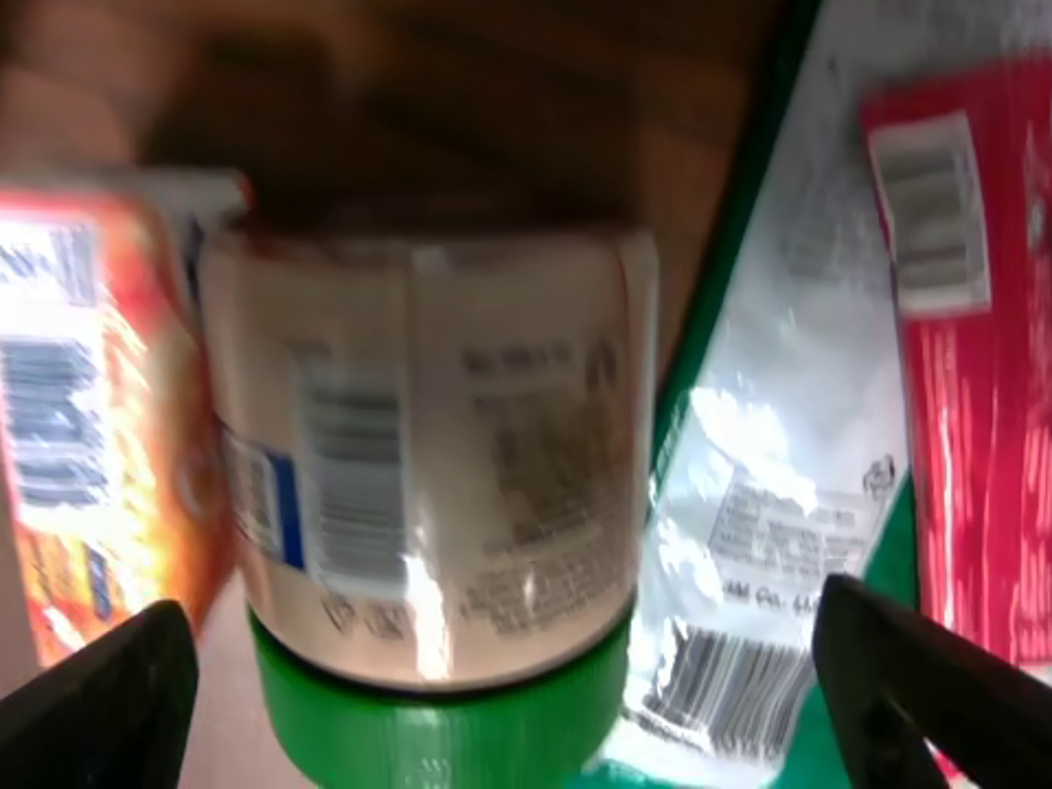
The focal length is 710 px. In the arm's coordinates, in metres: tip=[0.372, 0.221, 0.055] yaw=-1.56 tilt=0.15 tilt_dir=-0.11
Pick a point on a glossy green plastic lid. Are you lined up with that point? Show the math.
Glossy green plastic lid: pixel (516, 735)
Spot straight below the gripper: (484, 651)
Error right in the image ≈ 0.005 m
Error up in the image ≈ -0.015 m
Image right, in the arm's axes = (cos(yaw), sin(yaw)) = (cos(-1.56), sin(-1.56)) = (0.011, -1.000)
Image up, in the arm's axes = (-sin(yaw), cos(yaw)) = (1.000, 0.011)
Move = error right · image right + error up · image up = 0.005 · (0.011, -1.000) + (-0.015) · (1.000, 0.011) = (-0.015, -0.005) m
Target = tip + move = (0.372, 0.221) + (-0.015, -0.005) = (0.357, 0.216) m
Length of the move = √((-0.015)² + (-0.005)²) = 0.016 m
Lined up (within 0.02 m)? 0.016 < 0.02, so yes
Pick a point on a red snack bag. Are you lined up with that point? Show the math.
Red snack bag: pixel (963, 152)
Spot straight below the gripper: (484, 651)
Error right in the image ≈ 0.082 m
Error up in the image ≈ 0.066 m
Image right, in the arm's axes = (cos(yaw), sin(yaw)) = (cos(-1.56), sin(-1.56)) = (0.011, -1.000)
Image up, in the arm's axes = (-sin(yaw), cos(yaw)) = (1.000, 0.011)
Move = error right · image right + error up · image up = 0.082 · (0.011, -1.000) + 0.066 · (1.000, 0.011) = (0.067, -0.081) m
Target = tip + move = (0.372, 0.221) + (0.067, -0.081) = (0.439, 0.140) m
Length of the move = √(0.067² + (-0.081)²) = 0.105 m
Lined up (within 0.02 m)? 0.105 ≥ 0.02, so no
